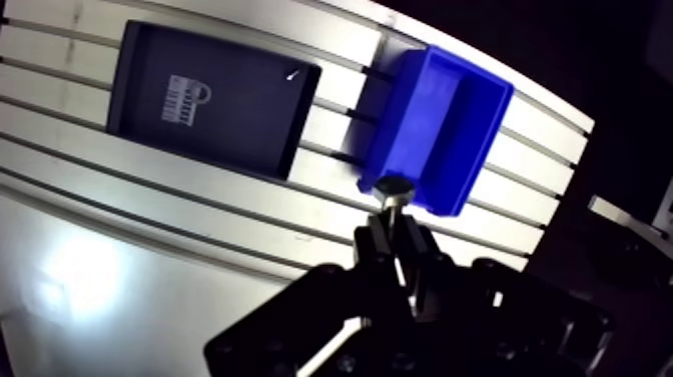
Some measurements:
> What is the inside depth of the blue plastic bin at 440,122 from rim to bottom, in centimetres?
approx. 7.3 cm
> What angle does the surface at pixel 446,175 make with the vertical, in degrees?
approx. 7 deg
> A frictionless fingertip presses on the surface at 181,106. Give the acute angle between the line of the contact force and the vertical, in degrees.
approx. 2 deg
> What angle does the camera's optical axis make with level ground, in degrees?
approx. 69 deg
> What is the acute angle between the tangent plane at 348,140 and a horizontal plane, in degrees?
approx. 0 deg
